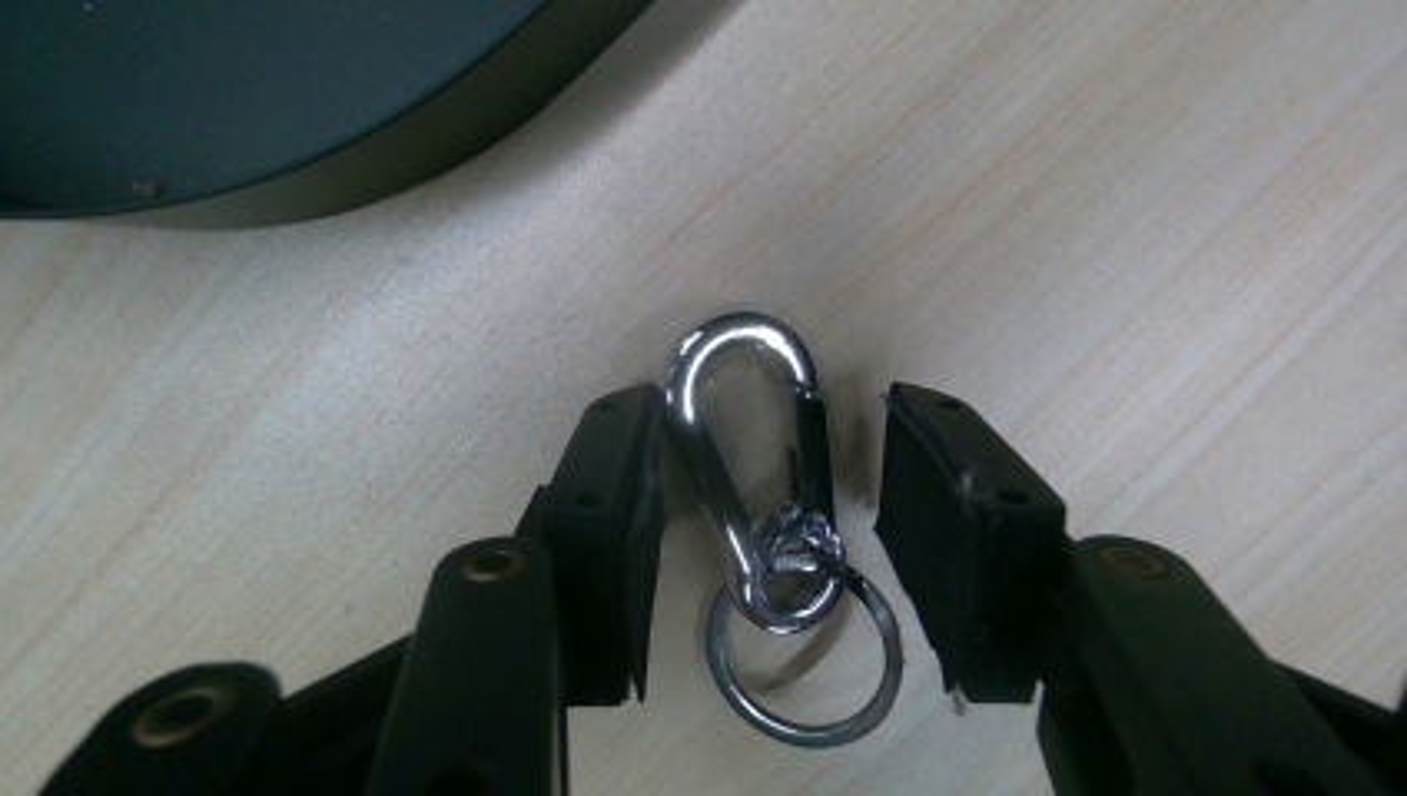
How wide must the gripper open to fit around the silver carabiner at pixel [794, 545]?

I'd estimate 1.9 cm.

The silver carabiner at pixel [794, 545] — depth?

The camera is 9.3 cm from the silver carabiner at pixel [794, 545].

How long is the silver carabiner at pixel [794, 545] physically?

I'd say 4.4 cm.

